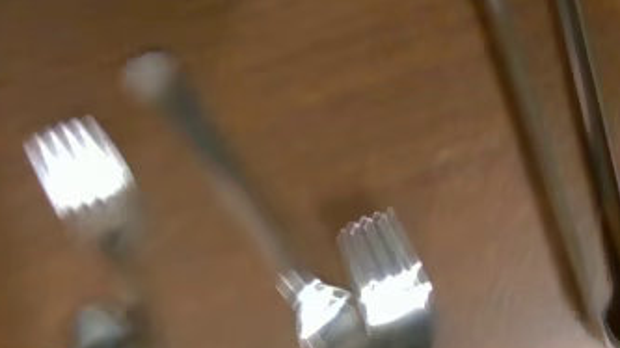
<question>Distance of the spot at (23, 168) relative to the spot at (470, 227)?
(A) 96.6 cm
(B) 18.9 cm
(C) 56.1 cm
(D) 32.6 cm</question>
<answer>(B)</answer>
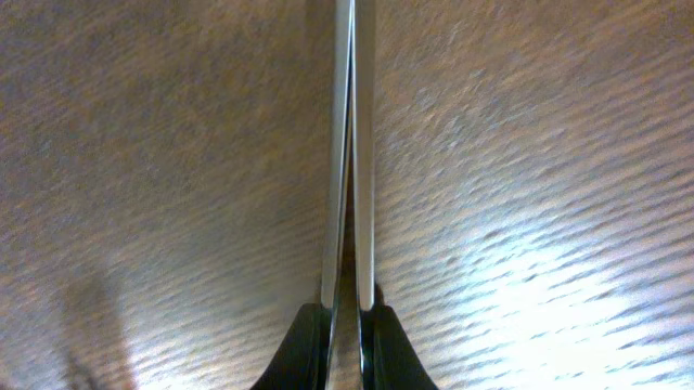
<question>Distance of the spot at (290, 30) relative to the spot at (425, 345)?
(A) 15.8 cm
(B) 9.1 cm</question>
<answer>(B)</answer>
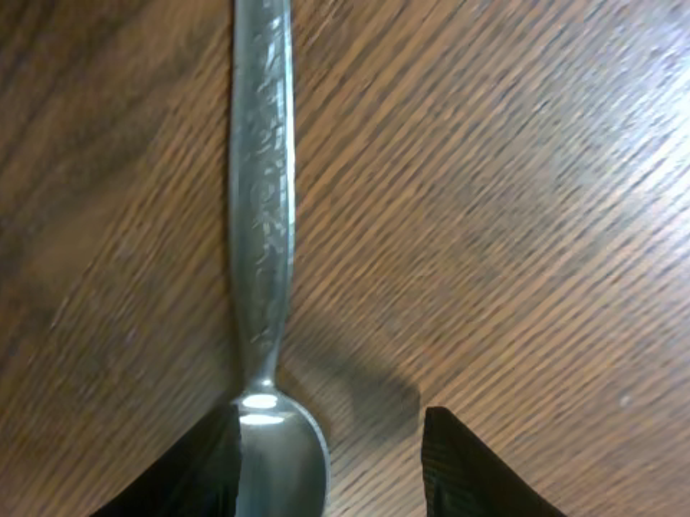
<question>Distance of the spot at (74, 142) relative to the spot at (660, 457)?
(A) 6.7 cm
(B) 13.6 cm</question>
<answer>(B)</answer>
